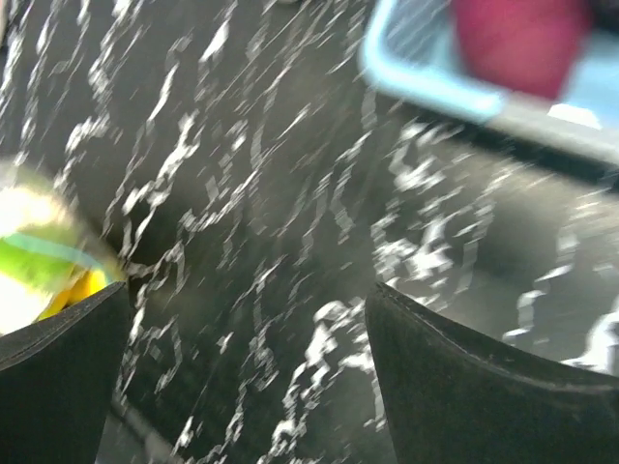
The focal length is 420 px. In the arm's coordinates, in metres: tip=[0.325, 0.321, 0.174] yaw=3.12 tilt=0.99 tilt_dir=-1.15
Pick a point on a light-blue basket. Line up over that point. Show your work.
Light-blue basket: pixel (600, 125)
Where the gripper would land: (371, 261)
Gap right in the picture: about 0.109 m
Gap up in the picture: about 0.060 m
Picture right, in the arm's axes = (cos(yaw), sin(yaw)) = (cos(3.12), sin(3.12)) = (-1.000, 0.022)
Picture up, in the arm's axes = (-sin(yaw), cos(yaw)) = (-0.022, -1.000)
Move = gap right * picture right + gap up * picture up = 0.109 * (-1.000, 0.022) + 0.060 * (-0.022, -1.000) = (-0.110, -0.058) m
Goal = tip + move = (0.325, 0.321) + (-0.110, -0.058) = (0.215, 0.263) m
Distance to move = sqrt((-0.110)^2 + (-0.058)^2) = 0.124 m
Lined up already (within 0.02 m)? 0.124 >= 0.02, so no
